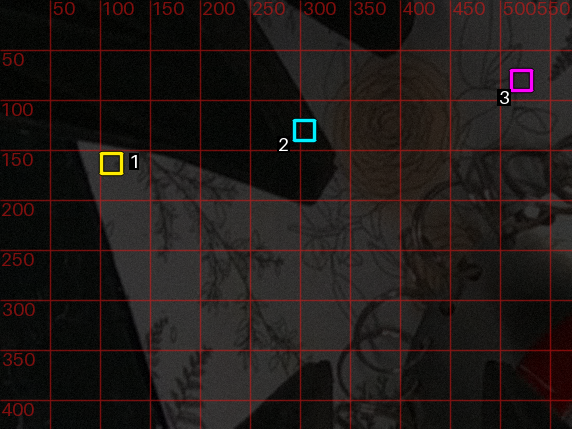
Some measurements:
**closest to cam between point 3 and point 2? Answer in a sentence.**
Point 2 is in front.

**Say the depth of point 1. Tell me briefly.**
Approximately 281 millimetres.

